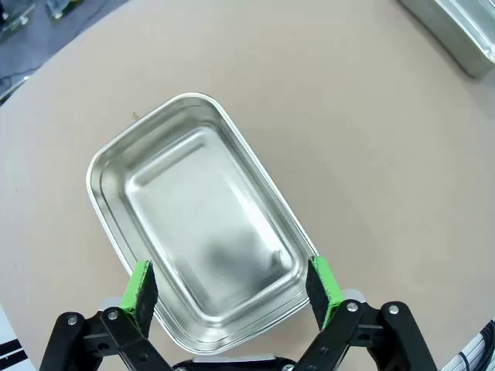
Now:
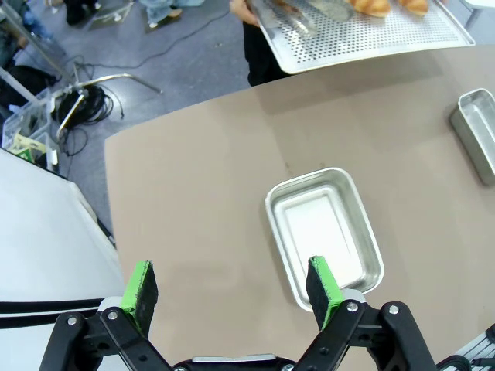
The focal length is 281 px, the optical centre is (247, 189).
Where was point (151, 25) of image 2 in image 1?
[57, 16]
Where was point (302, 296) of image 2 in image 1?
[200, 317]
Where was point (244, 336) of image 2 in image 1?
out of view
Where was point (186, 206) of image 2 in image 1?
[32, 215]
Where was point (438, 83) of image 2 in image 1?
out of view
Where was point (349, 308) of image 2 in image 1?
on the gripper
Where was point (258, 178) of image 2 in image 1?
[100, 148]
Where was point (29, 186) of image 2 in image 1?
out of view
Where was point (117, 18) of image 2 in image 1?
[24, 22]
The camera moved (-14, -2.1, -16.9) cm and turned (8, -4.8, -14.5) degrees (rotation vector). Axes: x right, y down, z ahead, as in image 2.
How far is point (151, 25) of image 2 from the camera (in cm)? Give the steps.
In image 1: (57, 16)
Lens distortion: too large to triangulate
Depth ≈ 162.8 cm
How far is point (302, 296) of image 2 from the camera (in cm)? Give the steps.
In image 1: (200, 317)
Lens distortion: too large to triangulate
Depth ≈ 39.8 cm
